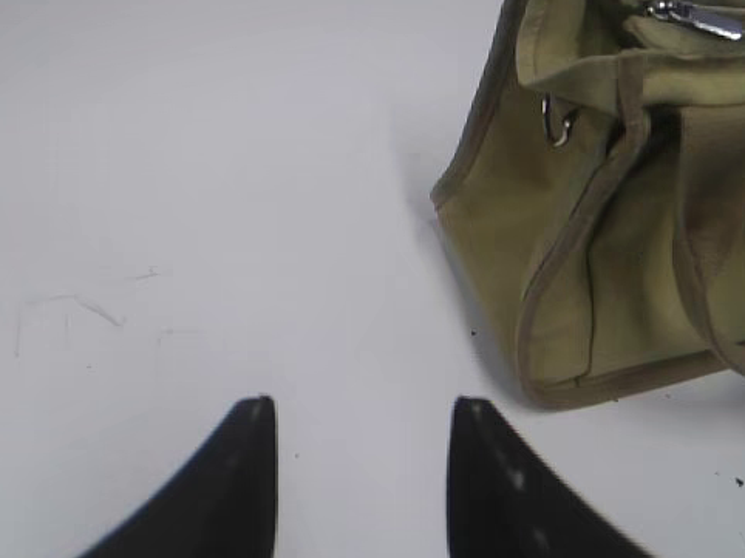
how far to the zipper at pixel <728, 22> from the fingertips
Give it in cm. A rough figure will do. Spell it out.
twenty-seven centimetres
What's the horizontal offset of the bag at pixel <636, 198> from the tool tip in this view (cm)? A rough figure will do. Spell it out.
right: twelve centimetres
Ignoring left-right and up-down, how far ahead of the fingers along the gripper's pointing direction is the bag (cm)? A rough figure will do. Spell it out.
twenty-one centimetres
